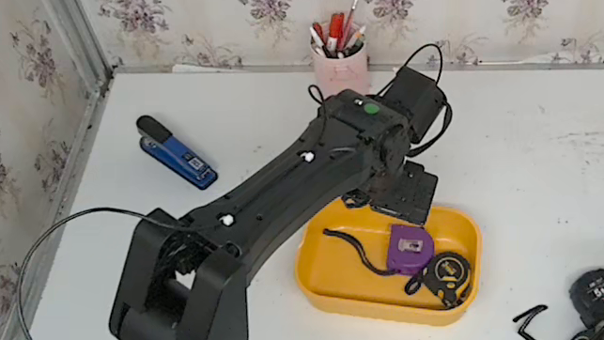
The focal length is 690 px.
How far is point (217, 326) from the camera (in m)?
0.495
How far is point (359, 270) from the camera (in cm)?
97.3
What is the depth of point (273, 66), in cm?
125.1
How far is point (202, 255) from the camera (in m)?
0.526
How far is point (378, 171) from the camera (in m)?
0.667
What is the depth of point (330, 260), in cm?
98.0
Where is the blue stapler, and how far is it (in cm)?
(162, 146), 108.2 cm
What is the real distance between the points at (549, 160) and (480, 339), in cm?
33.0
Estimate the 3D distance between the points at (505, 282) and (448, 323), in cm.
10.5
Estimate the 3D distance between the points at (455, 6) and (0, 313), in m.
0.835
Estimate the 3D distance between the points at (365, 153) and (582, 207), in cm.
55.1
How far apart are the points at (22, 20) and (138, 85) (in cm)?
23.5
